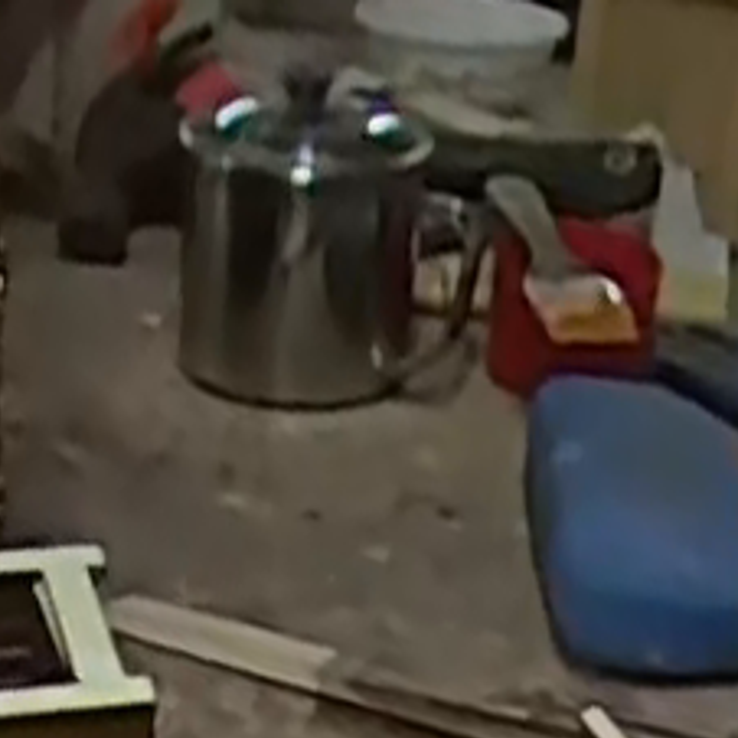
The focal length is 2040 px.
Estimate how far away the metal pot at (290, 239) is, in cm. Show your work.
Edge pixels: (305, 70), (305, 408)
Physical size: about 13.0 cm
Size in pixels = 408 - 70 = 338 px
Depth = focal length * physical size / size in pixels = 2040 * 13.0 / 338 = 78.5 cm
